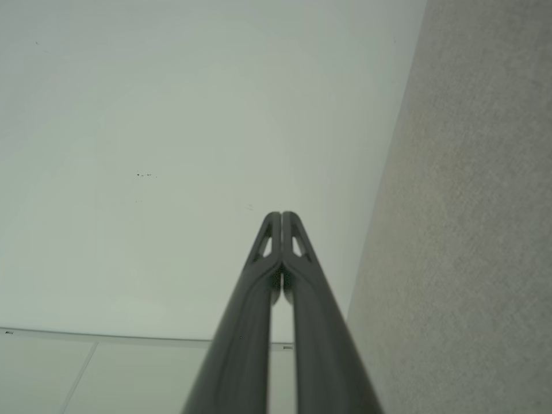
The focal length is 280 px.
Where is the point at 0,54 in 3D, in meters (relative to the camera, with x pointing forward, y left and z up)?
(0.482, 0.498, 0.277)

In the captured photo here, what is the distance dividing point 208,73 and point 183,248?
39.3 cm

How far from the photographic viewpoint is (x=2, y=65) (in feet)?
1.614

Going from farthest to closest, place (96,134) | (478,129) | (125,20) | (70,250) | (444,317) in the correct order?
(70,250)
(96,134)
(125,20)
(444,317)
(478,129)

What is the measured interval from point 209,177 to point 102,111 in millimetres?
233

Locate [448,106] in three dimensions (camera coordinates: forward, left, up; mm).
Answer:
(225, -142, 83)

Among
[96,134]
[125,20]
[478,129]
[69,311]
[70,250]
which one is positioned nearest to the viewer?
[478,129]

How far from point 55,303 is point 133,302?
0.221 m

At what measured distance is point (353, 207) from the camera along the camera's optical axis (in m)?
0.604

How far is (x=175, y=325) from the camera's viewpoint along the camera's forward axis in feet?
2.621

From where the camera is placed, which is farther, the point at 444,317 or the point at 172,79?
the point at 172,79

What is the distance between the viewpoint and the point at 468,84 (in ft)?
0.657

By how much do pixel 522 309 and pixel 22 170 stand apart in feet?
2.661

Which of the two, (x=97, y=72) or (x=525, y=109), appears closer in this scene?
(x=525, y=109)

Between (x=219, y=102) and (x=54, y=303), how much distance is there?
0.724 meters

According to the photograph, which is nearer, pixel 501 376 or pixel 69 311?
pixel 501 376

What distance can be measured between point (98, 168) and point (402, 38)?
62.9 centimetres

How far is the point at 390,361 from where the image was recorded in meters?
0.343

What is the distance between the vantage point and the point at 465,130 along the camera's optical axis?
0.203m

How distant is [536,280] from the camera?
0.146 m

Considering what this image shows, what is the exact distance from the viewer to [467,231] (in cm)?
20.0

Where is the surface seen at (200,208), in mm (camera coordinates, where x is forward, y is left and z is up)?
(617, 164, -3)

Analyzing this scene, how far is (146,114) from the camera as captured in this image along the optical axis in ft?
1.733
